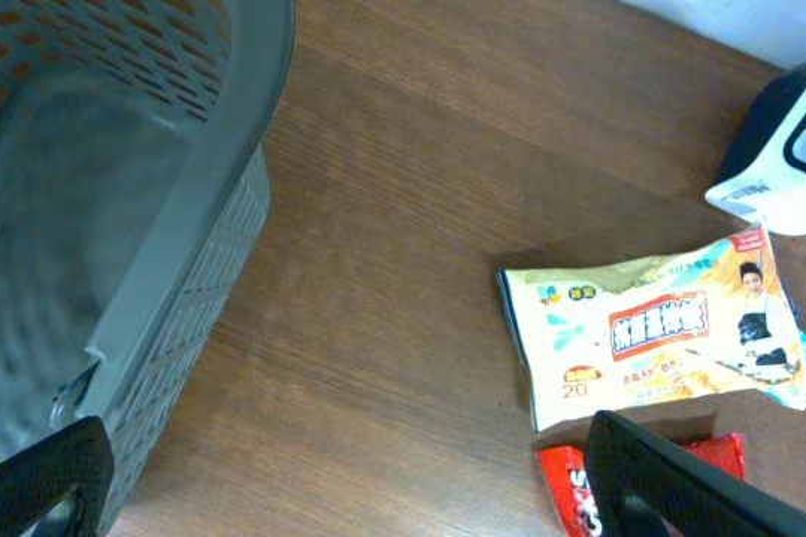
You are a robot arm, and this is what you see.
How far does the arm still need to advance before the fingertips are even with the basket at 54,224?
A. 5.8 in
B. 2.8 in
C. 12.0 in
C
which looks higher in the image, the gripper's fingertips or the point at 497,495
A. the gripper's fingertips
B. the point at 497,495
A
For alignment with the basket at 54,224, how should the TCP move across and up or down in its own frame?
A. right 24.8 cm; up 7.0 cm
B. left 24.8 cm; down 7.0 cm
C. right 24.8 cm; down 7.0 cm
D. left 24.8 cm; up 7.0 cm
B
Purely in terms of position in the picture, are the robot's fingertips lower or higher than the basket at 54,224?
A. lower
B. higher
A
